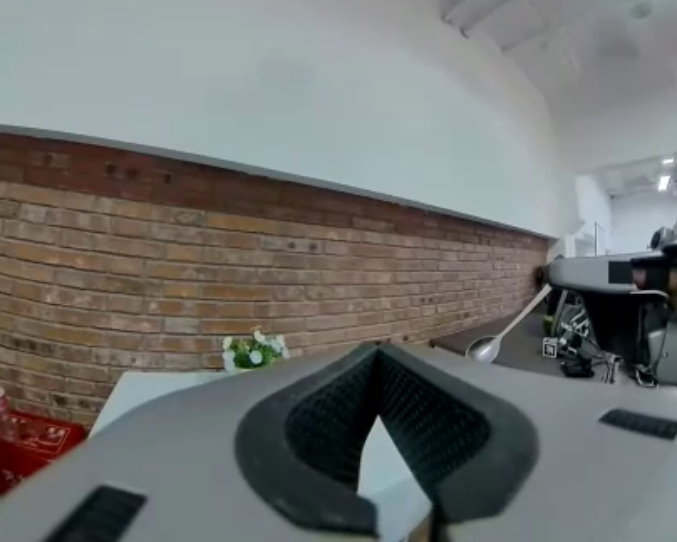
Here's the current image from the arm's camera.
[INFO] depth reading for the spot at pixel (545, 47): 1.211 metres
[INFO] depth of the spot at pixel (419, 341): 1.239 metres
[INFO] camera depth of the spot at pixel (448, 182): 1.074 metres
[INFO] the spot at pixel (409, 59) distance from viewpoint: 0.920 metres
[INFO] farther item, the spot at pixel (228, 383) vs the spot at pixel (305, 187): the spot at pixel (305, 187)
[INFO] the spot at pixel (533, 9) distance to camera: 0.897 metres
